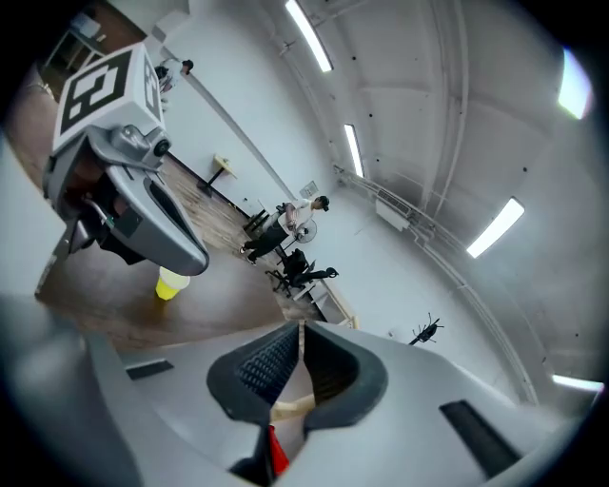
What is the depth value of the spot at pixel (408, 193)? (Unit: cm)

I'd estimate 262.8cm.

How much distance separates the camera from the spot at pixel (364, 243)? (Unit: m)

It's 3.418m away.

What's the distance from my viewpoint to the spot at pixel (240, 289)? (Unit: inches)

Looks like 21.2in.

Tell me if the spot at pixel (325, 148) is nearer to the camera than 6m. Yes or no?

Yes.

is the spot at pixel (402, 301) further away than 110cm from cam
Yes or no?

Yes.

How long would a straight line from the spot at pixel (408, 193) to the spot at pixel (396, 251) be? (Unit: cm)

About 133.6cm.

